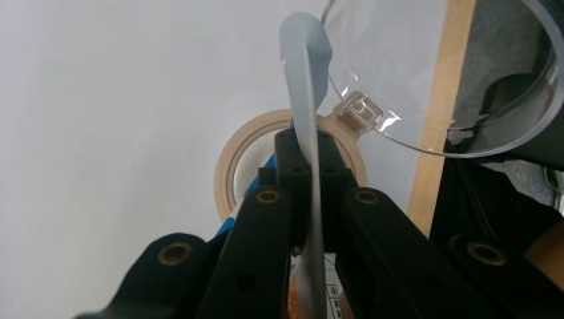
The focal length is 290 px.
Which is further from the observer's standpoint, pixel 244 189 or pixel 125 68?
pixel 125 68

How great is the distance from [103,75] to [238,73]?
0.358ft

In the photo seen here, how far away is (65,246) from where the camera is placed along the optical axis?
221mm

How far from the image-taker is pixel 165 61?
0.781 ft

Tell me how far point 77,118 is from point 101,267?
0.119 m

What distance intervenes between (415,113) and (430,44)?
6.8cm

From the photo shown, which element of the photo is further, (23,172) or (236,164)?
(23,172)

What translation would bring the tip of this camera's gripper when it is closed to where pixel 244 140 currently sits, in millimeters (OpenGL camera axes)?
(-24, 5, -39)

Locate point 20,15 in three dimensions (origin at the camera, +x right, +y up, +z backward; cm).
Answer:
(-20.8, 11.5, -22.9)

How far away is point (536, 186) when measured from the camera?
100.0cm

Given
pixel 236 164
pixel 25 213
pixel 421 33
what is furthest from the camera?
pixel 421 33

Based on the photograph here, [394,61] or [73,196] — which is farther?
[394,61]

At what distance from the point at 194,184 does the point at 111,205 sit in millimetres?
67

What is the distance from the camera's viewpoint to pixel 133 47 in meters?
0.236

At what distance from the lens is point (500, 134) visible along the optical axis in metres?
0.100

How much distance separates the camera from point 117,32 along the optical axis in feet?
0.773

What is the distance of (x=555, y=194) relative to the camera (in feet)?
3.211

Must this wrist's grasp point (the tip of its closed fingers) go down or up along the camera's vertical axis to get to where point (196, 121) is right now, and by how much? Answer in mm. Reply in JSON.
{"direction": "up", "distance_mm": 27}

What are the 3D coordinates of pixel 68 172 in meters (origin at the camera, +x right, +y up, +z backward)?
(-0.168, -0.010, -0.225)

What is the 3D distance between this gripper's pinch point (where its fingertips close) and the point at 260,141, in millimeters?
46

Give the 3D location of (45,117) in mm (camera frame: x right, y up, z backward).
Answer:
(-186, 33, -226)

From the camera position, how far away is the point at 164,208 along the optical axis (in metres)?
0.231

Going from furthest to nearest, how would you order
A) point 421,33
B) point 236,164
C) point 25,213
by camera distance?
point 421,33 > point 25,213 > point 236,164

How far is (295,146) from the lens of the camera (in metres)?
0.104

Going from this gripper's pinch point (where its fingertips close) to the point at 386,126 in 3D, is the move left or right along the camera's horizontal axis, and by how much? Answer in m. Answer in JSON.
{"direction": "right", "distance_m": 0.044}

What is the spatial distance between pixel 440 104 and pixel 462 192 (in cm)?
14.5

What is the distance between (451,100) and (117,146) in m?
0.298
